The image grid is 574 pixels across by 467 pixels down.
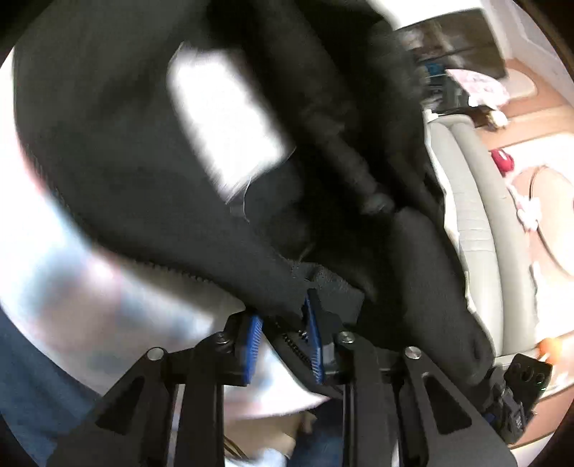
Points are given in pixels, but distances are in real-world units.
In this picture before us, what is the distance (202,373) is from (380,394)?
2.04 inches

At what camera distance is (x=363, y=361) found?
6.0 cm

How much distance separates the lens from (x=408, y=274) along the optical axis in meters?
0.124

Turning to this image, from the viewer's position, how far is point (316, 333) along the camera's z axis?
0.079m

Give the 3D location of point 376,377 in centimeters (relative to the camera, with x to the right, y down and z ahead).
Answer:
(2.8, 4.1, 5.3)

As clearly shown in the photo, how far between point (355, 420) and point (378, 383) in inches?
0.61

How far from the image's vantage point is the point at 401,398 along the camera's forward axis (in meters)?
0.049

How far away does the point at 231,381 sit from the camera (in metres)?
0.060

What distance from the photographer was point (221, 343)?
0.071 m

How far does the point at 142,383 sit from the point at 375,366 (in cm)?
7.4

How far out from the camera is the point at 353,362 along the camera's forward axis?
0.061m

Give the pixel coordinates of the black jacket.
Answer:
[150, 201]

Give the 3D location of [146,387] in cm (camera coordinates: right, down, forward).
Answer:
(-4.1, 4.3, 4.5)

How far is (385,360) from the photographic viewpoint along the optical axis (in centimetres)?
6.4

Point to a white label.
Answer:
[222,122]
